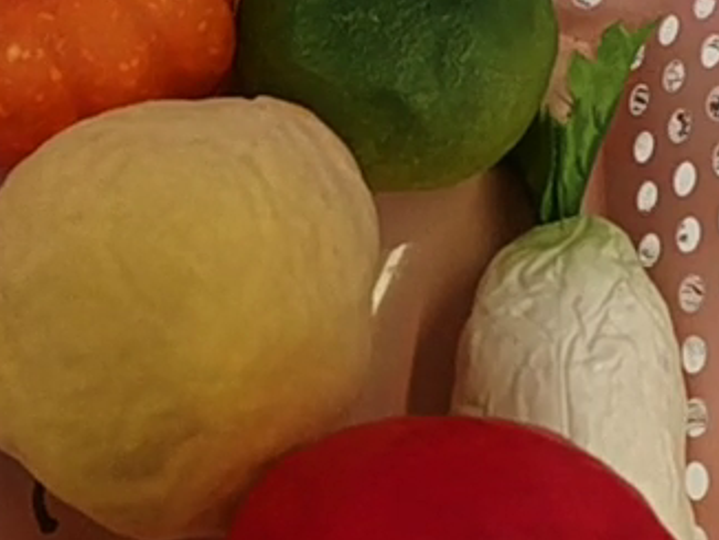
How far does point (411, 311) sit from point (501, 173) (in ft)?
0.149

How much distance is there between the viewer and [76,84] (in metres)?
0.126

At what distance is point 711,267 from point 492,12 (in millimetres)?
77

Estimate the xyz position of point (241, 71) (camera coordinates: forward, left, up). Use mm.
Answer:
(158, 26, 43)

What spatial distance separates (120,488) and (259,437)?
2.4cm

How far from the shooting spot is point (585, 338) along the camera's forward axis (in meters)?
0.145

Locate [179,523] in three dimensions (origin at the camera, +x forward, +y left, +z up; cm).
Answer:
(11.5, 3.0, -4.1)

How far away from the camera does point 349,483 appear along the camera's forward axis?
3.18 inches

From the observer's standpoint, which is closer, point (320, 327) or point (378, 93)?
point (320, 327)

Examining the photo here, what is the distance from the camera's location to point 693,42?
0.568 feet

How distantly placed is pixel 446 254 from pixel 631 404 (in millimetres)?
65

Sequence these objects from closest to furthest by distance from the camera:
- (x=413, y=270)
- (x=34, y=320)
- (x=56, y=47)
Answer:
(x=34, y=320), (x=56, y=47), (x=413, y=270)

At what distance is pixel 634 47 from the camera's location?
0.186 meters

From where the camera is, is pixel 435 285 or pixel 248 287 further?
pixel 435 285

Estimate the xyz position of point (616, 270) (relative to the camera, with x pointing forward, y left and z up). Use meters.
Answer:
(0.156, -0.056, 0.000)

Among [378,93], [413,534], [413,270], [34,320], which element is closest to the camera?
[413,534]

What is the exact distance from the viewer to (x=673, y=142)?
0.580 ft

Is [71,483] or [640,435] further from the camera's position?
[640,435]

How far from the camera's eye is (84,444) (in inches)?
4.10

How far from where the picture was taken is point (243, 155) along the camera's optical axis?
11.1 cm

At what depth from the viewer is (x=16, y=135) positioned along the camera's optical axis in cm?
12.9

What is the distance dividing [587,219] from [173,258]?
0.104 meters
